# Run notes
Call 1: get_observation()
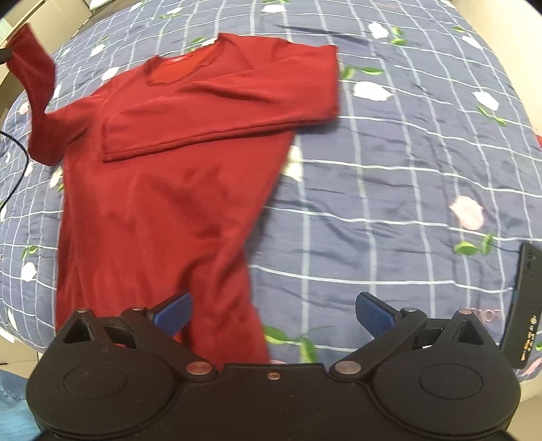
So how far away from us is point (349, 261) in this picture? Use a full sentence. The range from the camera to point (349, 261) is 24.7 centimetres.
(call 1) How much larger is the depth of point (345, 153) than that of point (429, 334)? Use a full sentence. The difference in camera distance, point (345, 153) minus point (429, 334), is 20.1 centimetres.
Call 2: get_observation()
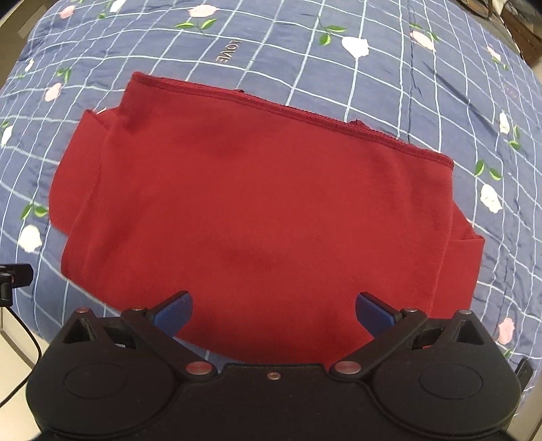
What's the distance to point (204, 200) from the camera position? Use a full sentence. The camera sees point (204, 200) at a depth of 23.2 centimetres.
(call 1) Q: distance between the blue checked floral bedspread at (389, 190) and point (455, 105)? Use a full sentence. The straight-line distance between the blue checked floral bedspread at (389, 190) and point (455, 105) is 20.6 centimetres.
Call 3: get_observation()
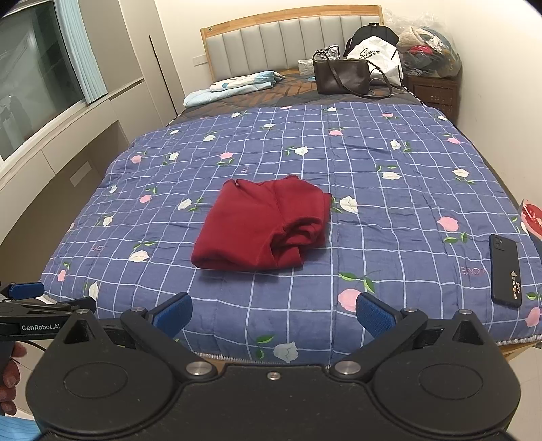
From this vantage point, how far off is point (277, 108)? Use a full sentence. In camera coordinates, point (277, 108) has a depth of 103.4 centimetres.
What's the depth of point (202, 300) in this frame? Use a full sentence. From the lens, point (202, 300) is about 45.6 centimetres away.
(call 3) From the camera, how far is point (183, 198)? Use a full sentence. Along the camera's viewing axis, point (183, 198) is 70.6 centimetres out.
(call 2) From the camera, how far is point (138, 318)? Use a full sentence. From the lens, point (138, 318) is about 7.9 centimetres away.
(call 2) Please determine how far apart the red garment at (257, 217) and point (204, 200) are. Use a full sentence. The 3D distance between the red garment at (257, 217) and point (204, 200) comes to 5.3 centimetres.
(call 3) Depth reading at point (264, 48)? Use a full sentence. Along the camera's viewing axis, point (264, 48) is 163.5 centimetres out.
